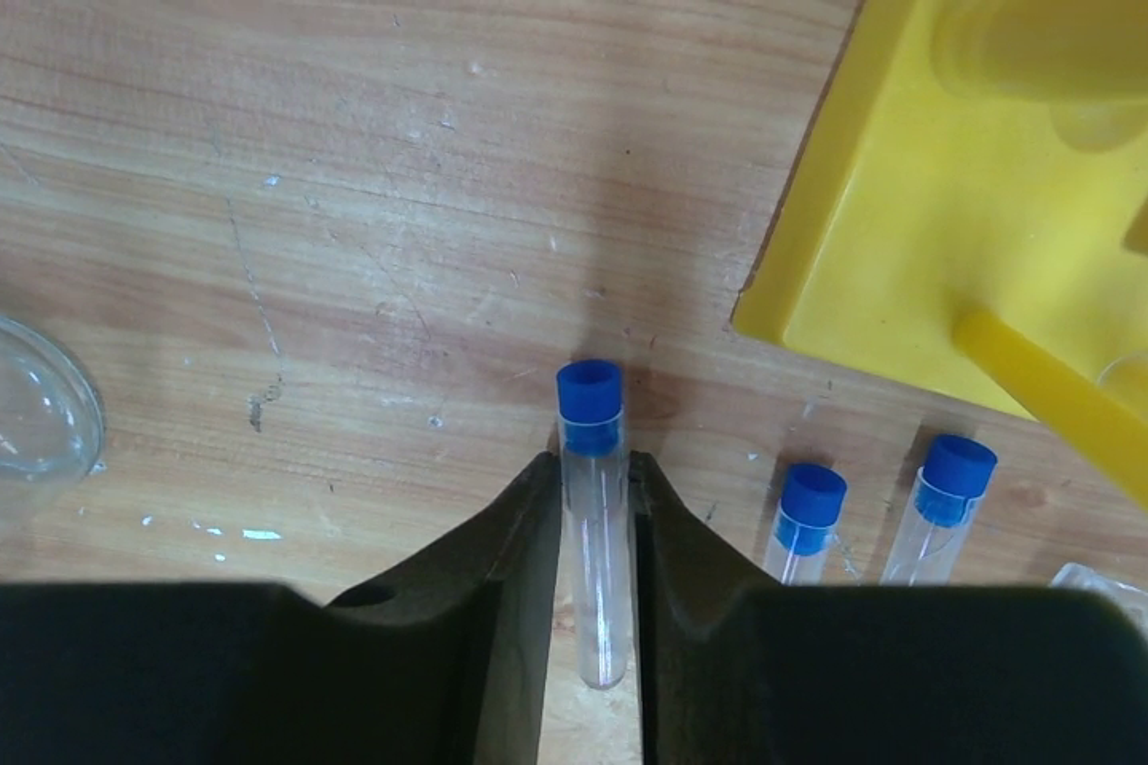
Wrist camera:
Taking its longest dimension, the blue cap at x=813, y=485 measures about 2.0 centimetres.
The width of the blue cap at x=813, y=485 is 1.3 centimetres.
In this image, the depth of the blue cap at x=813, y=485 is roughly 14.6 centimetres.
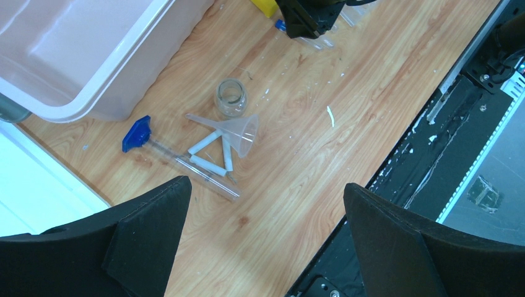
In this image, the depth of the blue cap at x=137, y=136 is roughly 34.6 centimetres.
